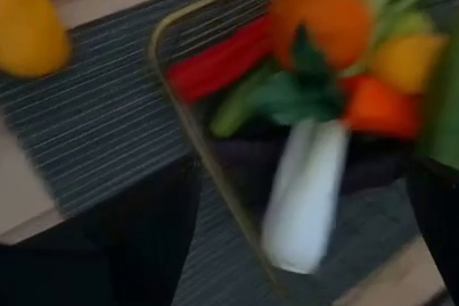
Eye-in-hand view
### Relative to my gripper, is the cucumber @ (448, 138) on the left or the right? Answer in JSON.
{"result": "right"}

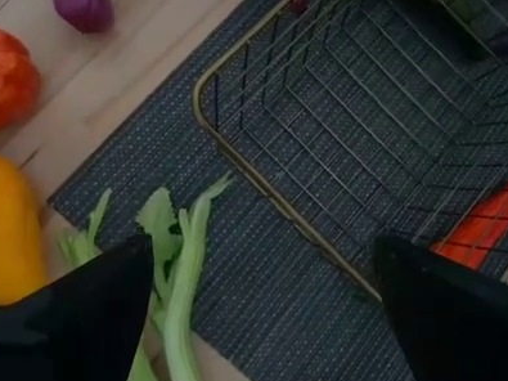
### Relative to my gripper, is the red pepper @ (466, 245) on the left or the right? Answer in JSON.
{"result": "right"}

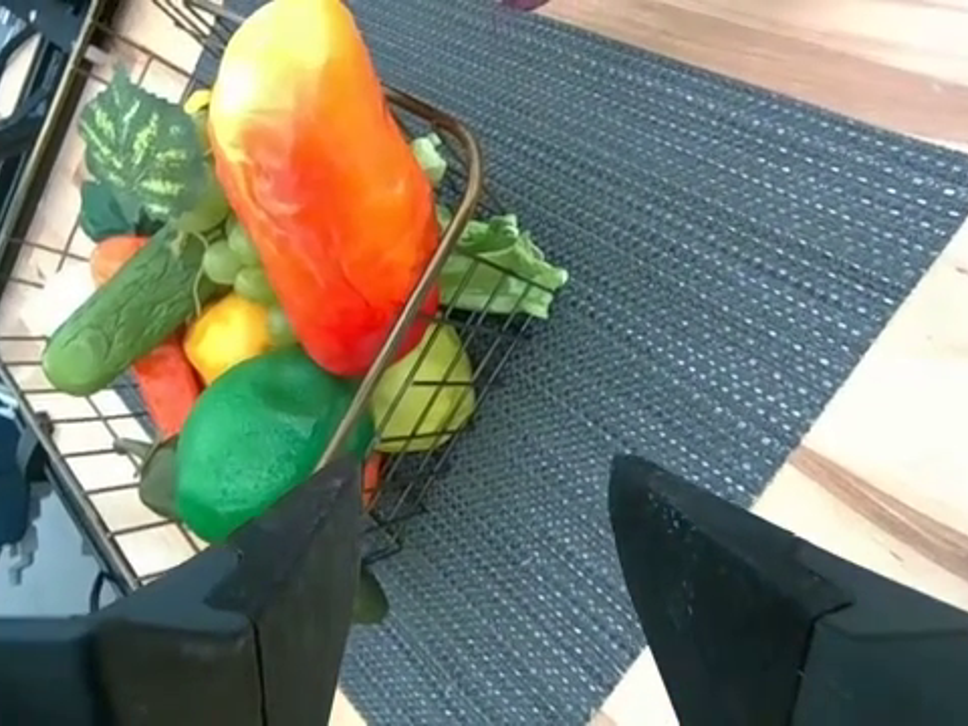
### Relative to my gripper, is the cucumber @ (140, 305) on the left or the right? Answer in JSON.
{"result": "left"}

